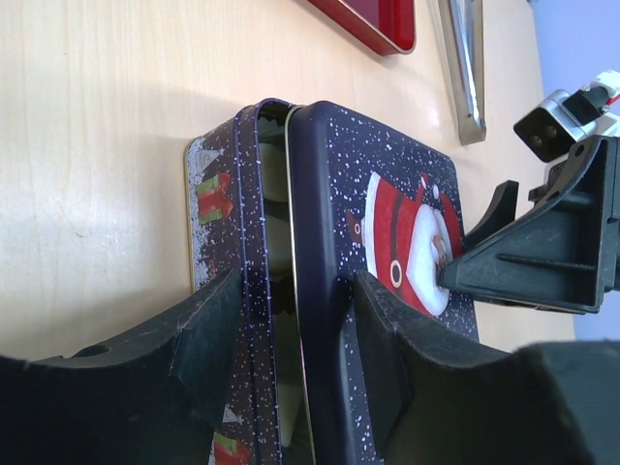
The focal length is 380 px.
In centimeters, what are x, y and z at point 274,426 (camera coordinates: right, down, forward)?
(-1.4, 6.8, 13.5)

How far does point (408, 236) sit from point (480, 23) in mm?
371

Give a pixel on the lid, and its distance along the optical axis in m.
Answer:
(387,174), 0.184 m

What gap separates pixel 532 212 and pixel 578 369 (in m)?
0.212

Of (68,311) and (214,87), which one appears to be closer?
(68,311)

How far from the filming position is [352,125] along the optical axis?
16.5cm

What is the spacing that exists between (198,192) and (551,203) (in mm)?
192

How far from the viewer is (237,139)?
0.499 feet

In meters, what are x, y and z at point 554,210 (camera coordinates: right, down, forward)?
(0.139, -0.016, 0.216)

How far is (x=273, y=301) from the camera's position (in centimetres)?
14.5

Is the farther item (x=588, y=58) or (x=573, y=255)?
(x=588, y=58)

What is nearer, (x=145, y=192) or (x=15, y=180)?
(x=15, y=180)

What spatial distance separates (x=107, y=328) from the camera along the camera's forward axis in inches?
5.87

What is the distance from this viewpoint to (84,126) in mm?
151

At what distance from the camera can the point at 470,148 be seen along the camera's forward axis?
1.414ft

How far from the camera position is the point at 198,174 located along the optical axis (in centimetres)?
17.1

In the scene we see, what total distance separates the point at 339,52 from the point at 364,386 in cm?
25.6

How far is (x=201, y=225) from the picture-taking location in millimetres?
169
